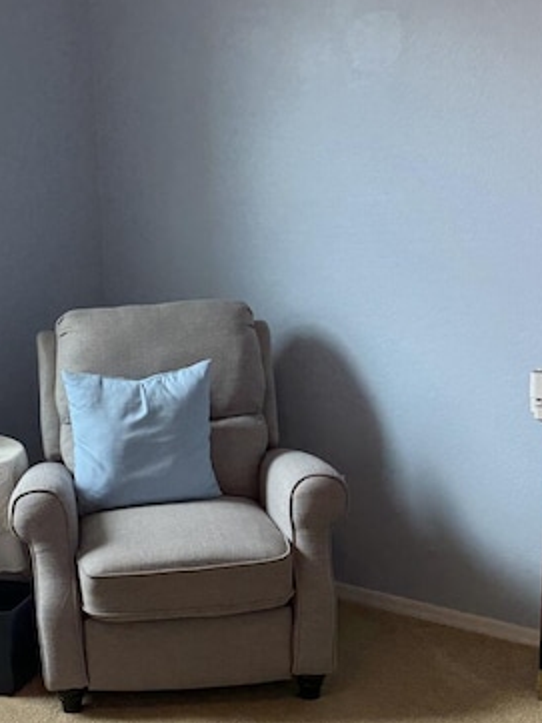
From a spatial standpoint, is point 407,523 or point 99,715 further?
point 407,523

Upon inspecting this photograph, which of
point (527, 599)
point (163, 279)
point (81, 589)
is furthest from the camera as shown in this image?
point (163, 279)

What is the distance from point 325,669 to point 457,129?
1563 millimetres

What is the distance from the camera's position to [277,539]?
3.08 meters

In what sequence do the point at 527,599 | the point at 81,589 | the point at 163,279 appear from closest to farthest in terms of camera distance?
the point at 81,589
the point at 527,599
the point at 163,279

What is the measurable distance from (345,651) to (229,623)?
0.57 meters

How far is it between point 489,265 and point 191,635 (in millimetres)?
1357

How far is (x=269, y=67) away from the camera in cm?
383

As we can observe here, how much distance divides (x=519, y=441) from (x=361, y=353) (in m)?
0.58

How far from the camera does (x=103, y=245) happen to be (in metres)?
4.35

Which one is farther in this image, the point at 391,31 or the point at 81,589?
the point at 391,31

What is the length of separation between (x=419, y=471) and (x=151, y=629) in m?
1.10

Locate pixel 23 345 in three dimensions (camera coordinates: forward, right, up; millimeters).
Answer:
(4055, -869, 57)

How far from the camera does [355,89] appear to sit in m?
3.66

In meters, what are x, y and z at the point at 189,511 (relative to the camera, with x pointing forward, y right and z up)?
(3.25, -0.23, -0.42)

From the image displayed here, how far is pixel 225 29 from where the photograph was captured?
12.9 feet

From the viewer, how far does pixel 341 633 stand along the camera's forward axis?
11.9 ft

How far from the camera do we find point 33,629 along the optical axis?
10.8 ft

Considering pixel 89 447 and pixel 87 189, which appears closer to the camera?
pixel 89 447

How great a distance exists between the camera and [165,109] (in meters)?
4.11

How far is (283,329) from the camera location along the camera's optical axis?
395 centimetres

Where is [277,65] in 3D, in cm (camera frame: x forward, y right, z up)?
(382, 1, 92)

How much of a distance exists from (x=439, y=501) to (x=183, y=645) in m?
1.04
